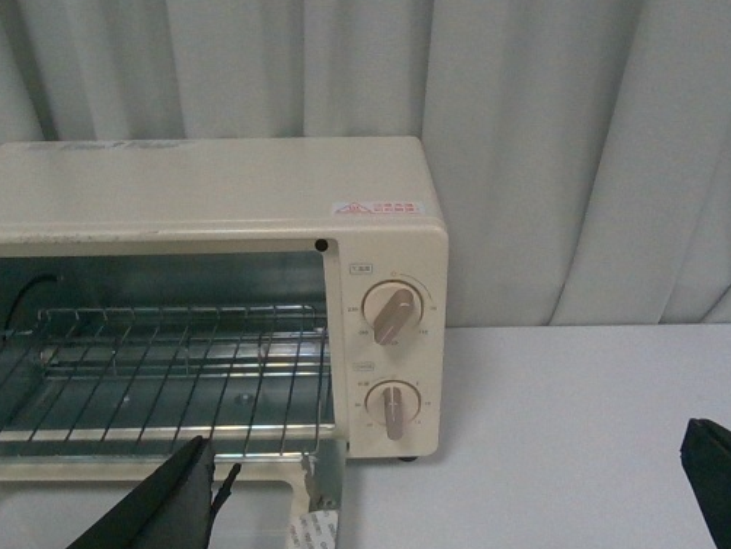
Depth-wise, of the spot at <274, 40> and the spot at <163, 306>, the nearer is the spot at <274, 40>.
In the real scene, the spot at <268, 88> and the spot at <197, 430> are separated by 27 cm, point to point.
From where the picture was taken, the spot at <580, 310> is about 60 cm away.
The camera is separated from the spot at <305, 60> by 47 cm.
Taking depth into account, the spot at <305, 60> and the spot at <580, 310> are 36 cm apart.
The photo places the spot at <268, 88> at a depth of 48 cm.
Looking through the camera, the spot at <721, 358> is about 56 cm away.
